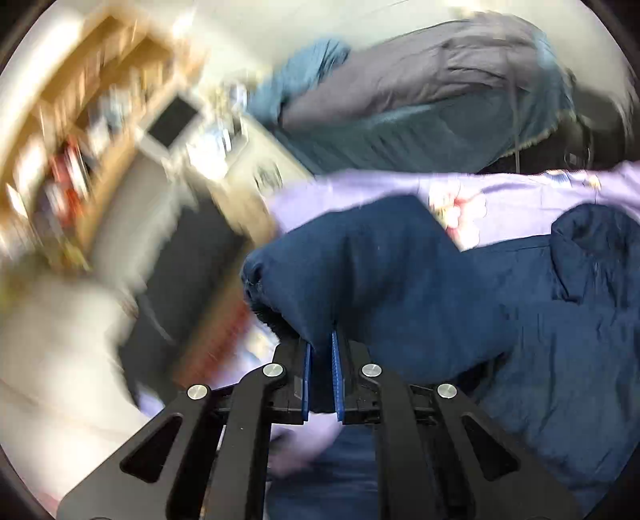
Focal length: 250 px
What's the distance to point (269,96) from the camera position? (in centimetres)
130.6

In the actual world, point (511,383) is how far from the lilac sheet at pixel (520,200)? (in centimetres)
28.5

How far away does point (511,383) sit from the point where this was shot? (in centimetres)
15.0

Guess how far the lilac sheet at pixel (520,200) is from the lens. (in centimetres)
28.6

Kindly provide the distance between point (202,354) and point (292,147). (in centimetres)
144.3

How far away does point (166,157) sit from the point where this was shot? (in centimetres)
101.3

I wonder if point (202,354) is further away from the camera than point (292,147). Reply YES or NO.
NO

